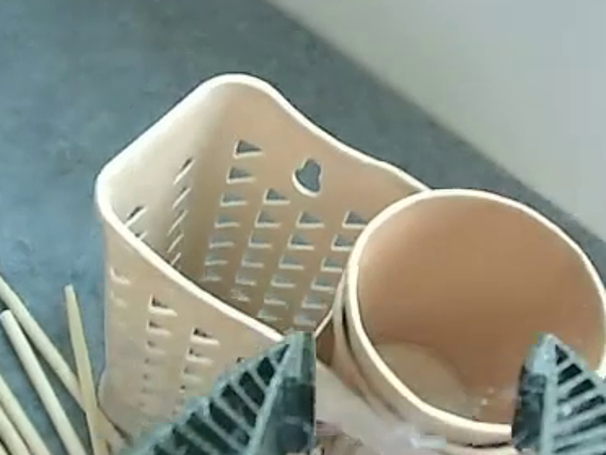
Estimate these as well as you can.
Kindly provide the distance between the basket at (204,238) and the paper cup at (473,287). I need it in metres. Close to 0.125 metres.
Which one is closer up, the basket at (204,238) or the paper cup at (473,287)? Should be the paper cup.
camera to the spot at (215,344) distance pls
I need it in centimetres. The camera is 21.9 centimetres from the spot at (215,344).
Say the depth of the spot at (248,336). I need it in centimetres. Close to 20.2 centimetres.
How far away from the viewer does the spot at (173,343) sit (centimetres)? 23.7 centimetres.
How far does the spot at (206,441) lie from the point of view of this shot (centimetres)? Depth: 10.5 centimetres.
